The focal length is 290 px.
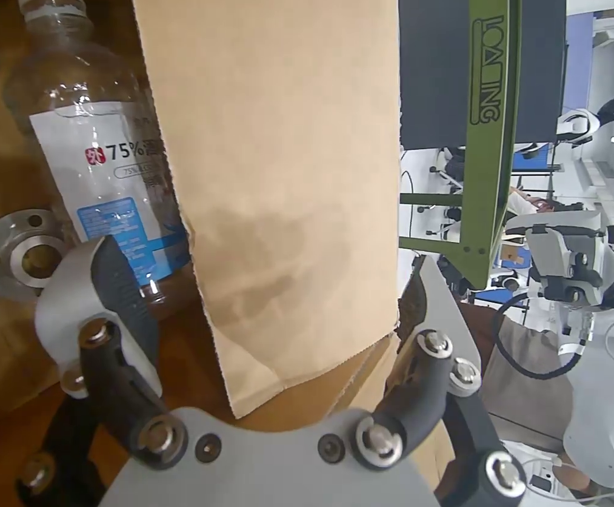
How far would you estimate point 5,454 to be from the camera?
0.412ft

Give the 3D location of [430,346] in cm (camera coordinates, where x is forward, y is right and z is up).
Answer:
(7.9, 3.2, -2.4)

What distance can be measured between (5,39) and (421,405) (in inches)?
9.30

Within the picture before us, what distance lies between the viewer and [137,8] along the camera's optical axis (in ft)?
0.230

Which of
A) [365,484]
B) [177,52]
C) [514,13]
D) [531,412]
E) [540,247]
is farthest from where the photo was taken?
[531,412]

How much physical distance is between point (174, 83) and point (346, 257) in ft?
0.361

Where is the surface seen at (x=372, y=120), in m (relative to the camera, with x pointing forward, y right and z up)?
(0.142, 0.032, 0.065)

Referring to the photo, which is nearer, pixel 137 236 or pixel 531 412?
pixel 137 236

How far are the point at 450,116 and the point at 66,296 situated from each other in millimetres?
1079

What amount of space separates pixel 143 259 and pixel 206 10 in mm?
112

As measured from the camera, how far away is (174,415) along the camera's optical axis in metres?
0.060

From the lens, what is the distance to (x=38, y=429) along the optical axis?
140 millimetres

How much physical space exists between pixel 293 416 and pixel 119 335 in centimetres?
10.1

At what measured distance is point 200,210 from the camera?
0.100 m

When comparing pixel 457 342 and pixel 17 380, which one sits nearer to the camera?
pixel 457 342

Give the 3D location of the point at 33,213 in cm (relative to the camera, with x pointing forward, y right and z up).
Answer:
(14.1, -15.4, 2.2)

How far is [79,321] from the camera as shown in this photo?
7.0 centimetres

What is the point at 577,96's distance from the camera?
4.060 metres

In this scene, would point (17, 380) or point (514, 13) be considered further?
point (514, 13)

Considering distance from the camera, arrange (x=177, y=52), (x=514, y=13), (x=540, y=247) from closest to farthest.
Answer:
(x=177, y=52), (x=540, y=247), (x=514, y=13)

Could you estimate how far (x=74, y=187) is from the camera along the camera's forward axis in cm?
11.5

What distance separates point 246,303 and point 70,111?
11.3cm

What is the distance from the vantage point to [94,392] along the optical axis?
5.9 cm
